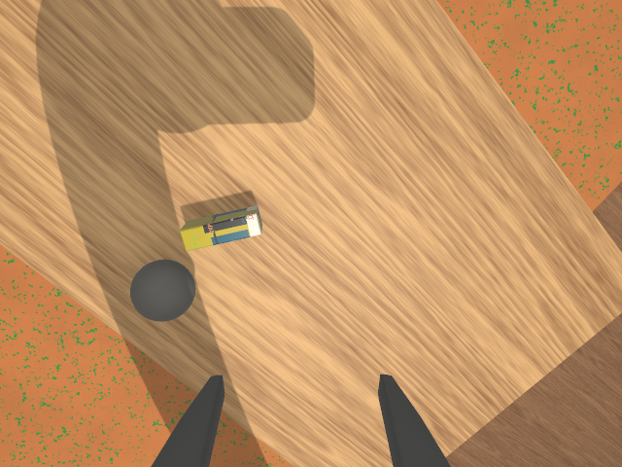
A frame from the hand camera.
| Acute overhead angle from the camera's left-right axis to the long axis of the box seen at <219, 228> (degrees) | 12 |
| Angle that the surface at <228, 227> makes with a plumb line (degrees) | 90 |
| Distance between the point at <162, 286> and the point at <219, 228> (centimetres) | 5.2 |
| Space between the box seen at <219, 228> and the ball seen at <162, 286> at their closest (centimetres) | 1.4 |
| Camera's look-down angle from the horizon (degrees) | 74 |
